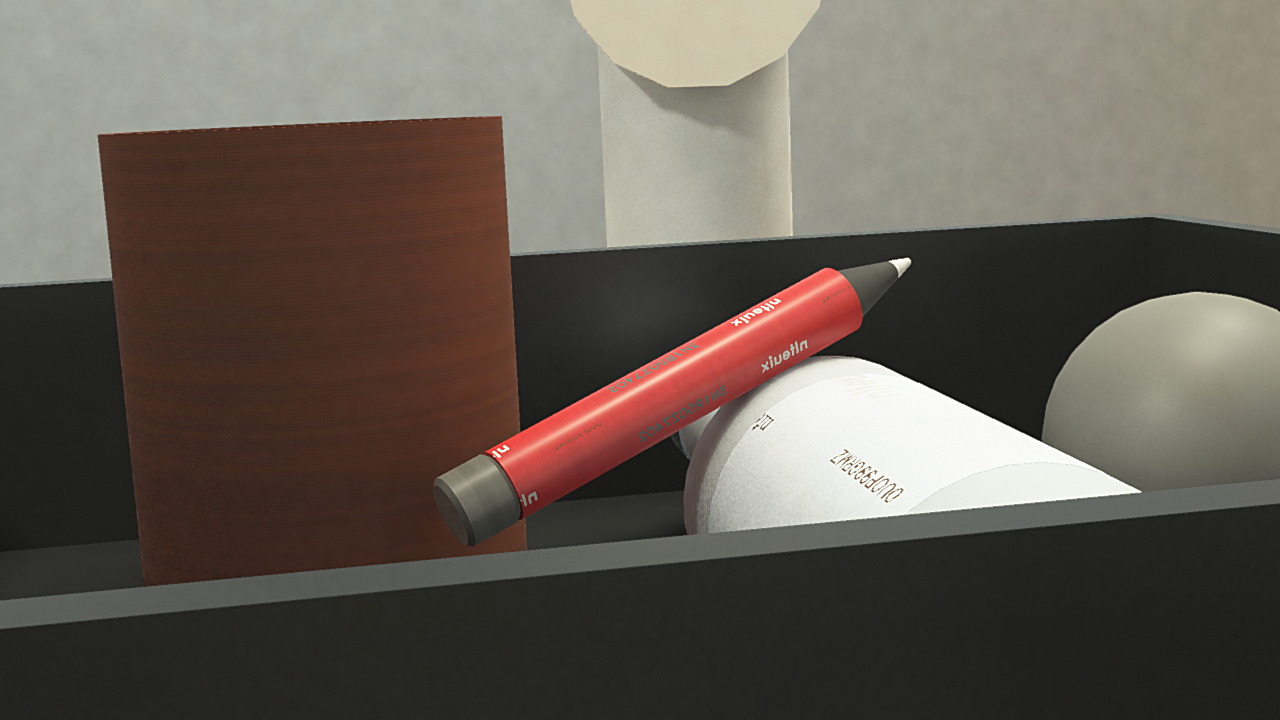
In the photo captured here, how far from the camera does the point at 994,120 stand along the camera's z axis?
12.084 ft

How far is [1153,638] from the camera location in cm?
14.7

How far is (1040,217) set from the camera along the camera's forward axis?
3750 millimetres

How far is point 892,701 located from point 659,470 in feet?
0.977

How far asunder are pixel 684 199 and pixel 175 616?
0.385 metres

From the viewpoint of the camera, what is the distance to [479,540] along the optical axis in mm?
274

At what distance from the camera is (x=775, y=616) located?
14.0 centimetres

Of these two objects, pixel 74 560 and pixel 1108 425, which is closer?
pixel 1108 425

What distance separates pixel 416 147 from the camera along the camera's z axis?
28.6cm

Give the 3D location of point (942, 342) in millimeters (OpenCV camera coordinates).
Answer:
(90, -5, 450)

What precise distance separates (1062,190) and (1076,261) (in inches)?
135.64

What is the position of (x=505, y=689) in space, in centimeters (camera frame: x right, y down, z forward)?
(-1.2, 3.0, 13.6)

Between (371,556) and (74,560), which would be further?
(74,560)

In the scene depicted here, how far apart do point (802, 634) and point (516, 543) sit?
0.185 metres

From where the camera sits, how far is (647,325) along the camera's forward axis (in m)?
0.433

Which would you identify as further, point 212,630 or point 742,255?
point 742,255

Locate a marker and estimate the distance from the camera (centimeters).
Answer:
[656,401], 28.6 centimeters

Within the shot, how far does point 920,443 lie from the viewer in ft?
0.768
